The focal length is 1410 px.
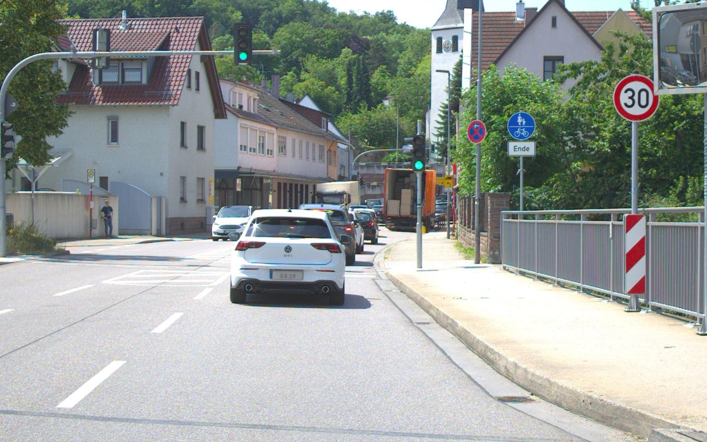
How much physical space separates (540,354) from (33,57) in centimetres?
2877

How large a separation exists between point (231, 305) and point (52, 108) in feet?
67.3

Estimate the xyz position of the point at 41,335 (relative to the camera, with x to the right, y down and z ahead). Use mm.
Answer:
(-3434, 1248, 15470)

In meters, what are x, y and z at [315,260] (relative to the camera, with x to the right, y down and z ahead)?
(-0.56, 0.58, 20.59)

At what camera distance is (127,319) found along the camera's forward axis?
17.8m

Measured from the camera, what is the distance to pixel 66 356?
13.6 meters

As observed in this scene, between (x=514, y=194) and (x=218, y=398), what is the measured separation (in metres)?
24.9

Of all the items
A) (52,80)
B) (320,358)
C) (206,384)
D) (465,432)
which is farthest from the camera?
(52,80)

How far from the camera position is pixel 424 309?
68.5 ft

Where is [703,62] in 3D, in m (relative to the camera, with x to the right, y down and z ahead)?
(3.54, -1.59, 14.19)

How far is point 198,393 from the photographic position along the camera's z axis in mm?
10966

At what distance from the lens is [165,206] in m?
71.0

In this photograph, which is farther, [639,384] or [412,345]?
[412,345]

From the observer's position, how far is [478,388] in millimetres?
11517

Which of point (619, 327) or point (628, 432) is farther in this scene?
point (619, 327)

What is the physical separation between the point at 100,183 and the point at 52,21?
82.2 ft

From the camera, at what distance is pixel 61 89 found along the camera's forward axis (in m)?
39.1

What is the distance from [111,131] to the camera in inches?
2902

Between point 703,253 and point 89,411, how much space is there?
815 cm

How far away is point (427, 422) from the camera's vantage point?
965cm

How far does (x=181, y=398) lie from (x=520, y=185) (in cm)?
2738

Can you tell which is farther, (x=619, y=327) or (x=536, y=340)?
(x=619, y=327)

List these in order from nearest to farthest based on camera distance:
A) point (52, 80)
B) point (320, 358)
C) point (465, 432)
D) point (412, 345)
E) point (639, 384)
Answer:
point (465, 432)
point (639, 384)
point (320, 358)
point (412, 345)
point (52, 80)
